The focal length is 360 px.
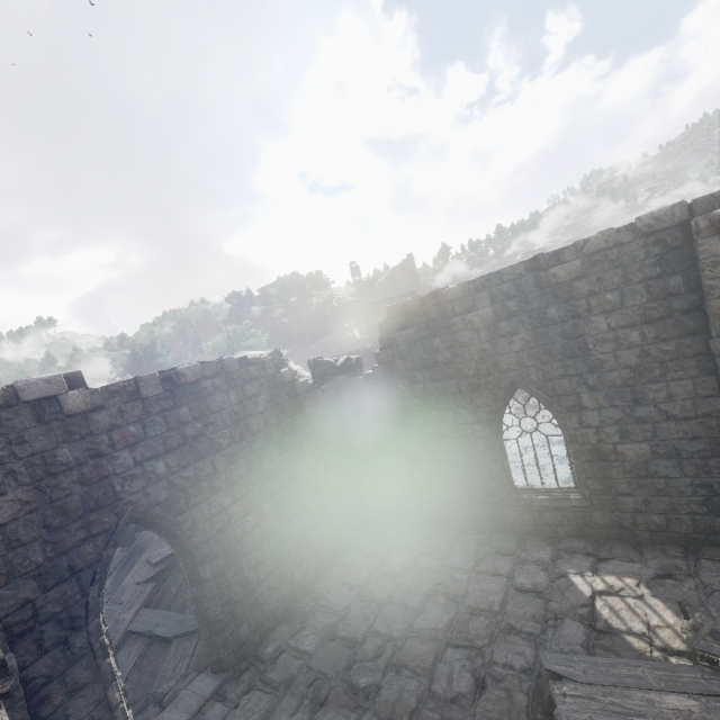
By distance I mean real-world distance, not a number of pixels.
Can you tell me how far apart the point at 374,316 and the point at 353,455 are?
27339mm

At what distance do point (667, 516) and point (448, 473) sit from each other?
16.0ft

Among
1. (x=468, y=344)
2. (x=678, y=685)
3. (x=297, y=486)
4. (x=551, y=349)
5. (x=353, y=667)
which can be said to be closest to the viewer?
(x=678, y=685)

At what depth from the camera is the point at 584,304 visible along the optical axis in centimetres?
774

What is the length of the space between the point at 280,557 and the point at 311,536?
111 centimetres

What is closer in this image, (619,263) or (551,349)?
(619,263)

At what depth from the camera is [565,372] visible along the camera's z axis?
822 centimetres

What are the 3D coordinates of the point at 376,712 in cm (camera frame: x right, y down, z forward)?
(28, 602, 614)

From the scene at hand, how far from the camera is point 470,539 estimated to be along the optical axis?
9.98m

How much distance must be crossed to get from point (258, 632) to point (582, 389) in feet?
30.3

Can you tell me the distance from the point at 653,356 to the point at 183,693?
11.8 meters

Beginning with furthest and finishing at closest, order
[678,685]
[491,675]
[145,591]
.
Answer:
[145,591], [491,675], [678,685]

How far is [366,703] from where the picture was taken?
6.33 m

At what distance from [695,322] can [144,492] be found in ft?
36.1

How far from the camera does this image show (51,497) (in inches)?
229

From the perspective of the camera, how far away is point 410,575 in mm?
9195

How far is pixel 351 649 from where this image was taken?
295 inches

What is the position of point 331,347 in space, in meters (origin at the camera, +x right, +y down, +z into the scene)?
(-5.82, -2.63, 73.06)

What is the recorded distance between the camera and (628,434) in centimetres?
784

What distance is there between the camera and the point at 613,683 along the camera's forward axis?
16.2 feet

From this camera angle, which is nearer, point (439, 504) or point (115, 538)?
point (115, 538)

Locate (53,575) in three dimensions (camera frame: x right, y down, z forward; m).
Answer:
(-4.81, 3.38, 5.65)

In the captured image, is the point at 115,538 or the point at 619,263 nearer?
the point at 115,538
